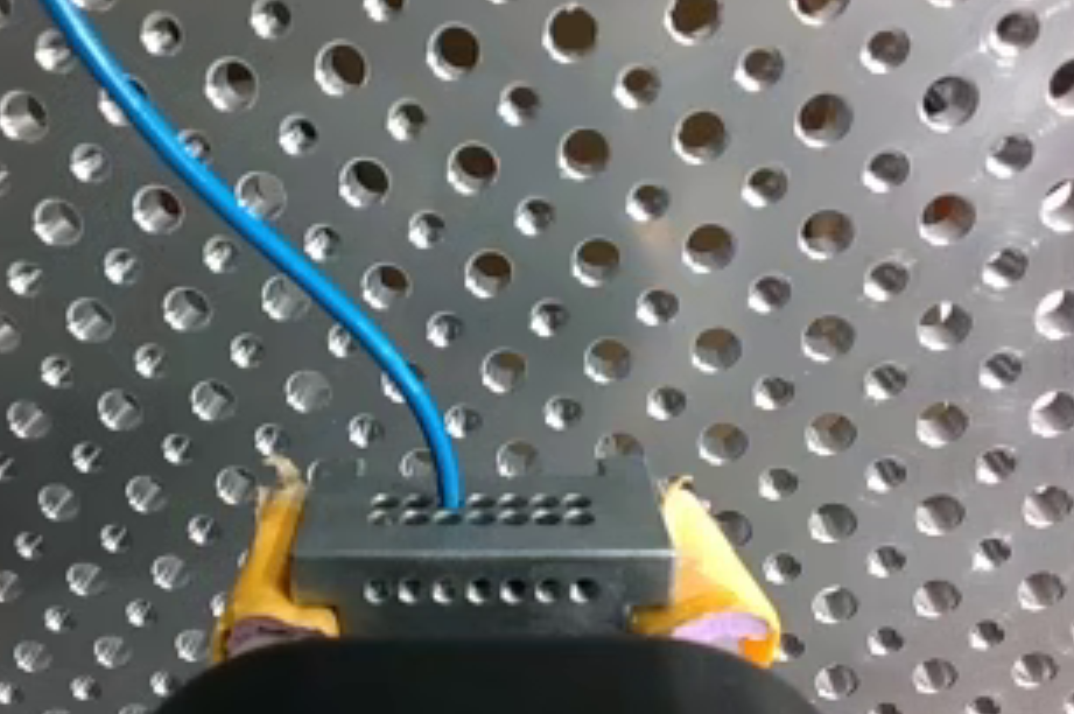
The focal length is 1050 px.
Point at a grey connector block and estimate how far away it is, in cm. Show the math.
Location: (533, 565)
Edges: (294, 555), (668, 545)
Apparent size = √((668 − 294)² + (555 − 545)²) = 374 px
True size ≈ 4.0 cm
Depth = focal length × true size ÷ apparent size = 1050 × 4.0 ÷ 374 = 11.2 cm
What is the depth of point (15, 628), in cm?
24.5
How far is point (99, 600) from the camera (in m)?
0.239
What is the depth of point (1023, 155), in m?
0.180
